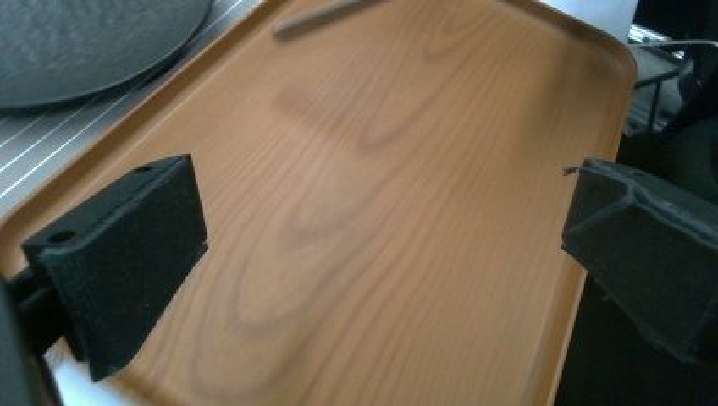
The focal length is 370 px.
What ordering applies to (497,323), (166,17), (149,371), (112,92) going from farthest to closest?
1. (166,17)
2. (112,92)
3. (497,323)
4. (149,371)

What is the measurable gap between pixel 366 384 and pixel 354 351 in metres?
0.016

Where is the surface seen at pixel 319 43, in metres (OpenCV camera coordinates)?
(-0.029, -0.116, 0.264)

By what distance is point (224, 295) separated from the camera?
181 millimetres

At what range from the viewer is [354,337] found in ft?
0.589

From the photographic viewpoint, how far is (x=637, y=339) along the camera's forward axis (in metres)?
0.202

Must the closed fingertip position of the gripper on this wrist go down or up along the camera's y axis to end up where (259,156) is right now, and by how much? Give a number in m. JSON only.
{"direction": "up", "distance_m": 0.023}

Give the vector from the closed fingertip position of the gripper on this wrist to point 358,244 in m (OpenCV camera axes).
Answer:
(-0.005, 0.027, 0.093)

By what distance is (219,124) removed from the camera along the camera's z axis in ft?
0.734

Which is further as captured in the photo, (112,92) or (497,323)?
(112,92)

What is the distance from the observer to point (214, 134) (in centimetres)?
22.0

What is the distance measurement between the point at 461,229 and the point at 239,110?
15.4cm

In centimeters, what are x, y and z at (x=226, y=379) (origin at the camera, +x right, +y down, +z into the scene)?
(-6.0, 8.0, 16.5)

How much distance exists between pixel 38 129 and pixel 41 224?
6.4 cm

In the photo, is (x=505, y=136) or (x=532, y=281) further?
(x=505, y=136)

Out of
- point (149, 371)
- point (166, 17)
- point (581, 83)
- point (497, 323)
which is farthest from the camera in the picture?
point (581, 83)

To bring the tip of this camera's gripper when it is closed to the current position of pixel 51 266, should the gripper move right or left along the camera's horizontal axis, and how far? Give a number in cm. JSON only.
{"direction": "left", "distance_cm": 5.0}

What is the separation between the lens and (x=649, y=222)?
0.065 metres

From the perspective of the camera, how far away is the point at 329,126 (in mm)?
234

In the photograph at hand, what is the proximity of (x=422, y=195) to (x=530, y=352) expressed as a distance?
10.1 cm

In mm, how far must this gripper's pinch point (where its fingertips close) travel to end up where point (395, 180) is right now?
116

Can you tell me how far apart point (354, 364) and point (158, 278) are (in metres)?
0.124

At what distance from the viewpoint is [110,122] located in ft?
0.713

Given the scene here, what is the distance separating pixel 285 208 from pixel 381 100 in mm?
101

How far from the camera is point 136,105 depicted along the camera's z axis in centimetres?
22.5

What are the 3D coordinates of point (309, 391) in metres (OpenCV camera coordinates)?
(-0.023, 0.086, 0.167)

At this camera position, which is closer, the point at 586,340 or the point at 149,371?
the point at 149,371
